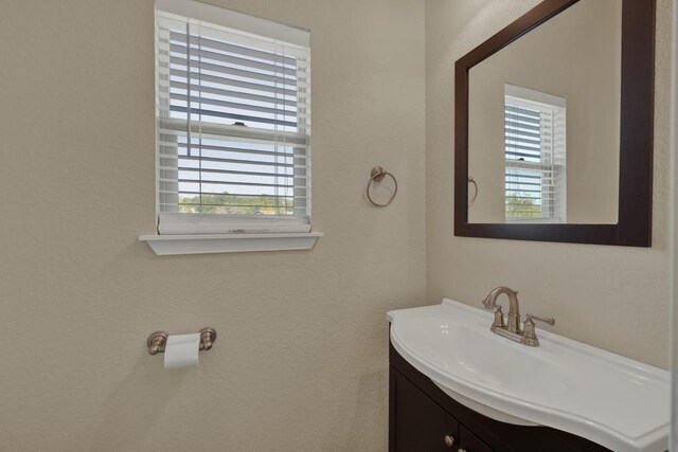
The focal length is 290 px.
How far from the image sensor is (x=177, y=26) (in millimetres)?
1099

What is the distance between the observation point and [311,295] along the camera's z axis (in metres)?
1.27

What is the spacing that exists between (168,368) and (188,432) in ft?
1.04

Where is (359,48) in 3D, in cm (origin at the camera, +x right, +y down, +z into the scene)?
(10, -83, 135)

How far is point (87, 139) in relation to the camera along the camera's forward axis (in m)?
0.96

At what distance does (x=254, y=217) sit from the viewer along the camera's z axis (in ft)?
3.96

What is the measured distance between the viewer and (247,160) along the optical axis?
1.20 m

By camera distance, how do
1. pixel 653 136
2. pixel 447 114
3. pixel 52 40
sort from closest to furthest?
pixel 653 136
pixel 52 40
pixel 447 114

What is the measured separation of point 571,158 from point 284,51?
3.79ft

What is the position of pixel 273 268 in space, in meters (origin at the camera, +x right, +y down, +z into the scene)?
(-0.27, 0.18, 1.21)

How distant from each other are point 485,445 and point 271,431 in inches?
34.1

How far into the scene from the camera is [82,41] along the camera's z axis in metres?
0.96

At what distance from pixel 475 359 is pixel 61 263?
1.43 meters

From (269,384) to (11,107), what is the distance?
130 centimetres

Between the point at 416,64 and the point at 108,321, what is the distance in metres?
1.72

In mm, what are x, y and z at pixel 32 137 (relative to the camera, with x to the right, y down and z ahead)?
(-971, -282, 913)

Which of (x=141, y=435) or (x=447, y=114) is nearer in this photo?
(x=141, y=435)

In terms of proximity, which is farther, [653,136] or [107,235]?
[107,235]

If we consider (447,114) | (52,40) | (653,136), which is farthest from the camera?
(447,114)

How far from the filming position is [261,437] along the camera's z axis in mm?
1191

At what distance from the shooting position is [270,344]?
1.20m

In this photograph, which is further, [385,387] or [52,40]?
[385,387]

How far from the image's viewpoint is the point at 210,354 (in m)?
1.12
